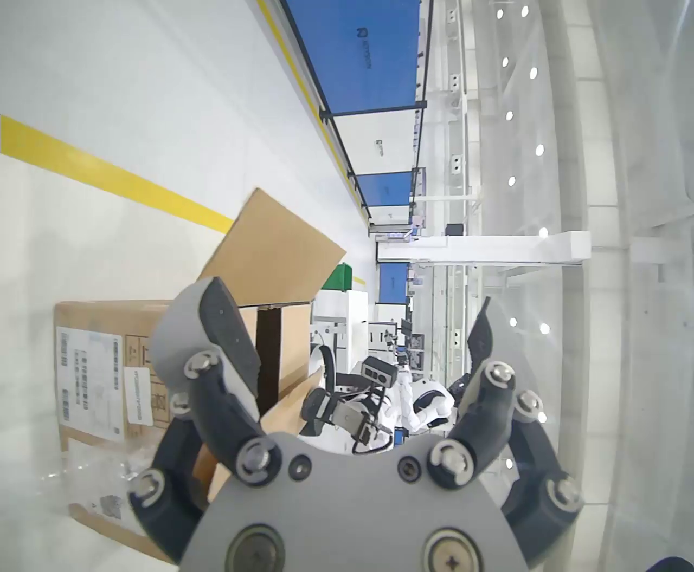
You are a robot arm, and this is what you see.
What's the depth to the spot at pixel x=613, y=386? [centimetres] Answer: The camera is 368.8 centimetres from the spot at pixel x=613, y=386.
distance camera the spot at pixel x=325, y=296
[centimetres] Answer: 301.9 centimetres from the camera.
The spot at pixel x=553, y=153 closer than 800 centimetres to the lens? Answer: yes
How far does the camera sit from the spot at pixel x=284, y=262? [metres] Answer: The depth is 0.317 metres.
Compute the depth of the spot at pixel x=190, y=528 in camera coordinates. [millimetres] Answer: Estimated at 58 millimetres.
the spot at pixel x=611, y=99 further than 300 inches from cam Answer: no
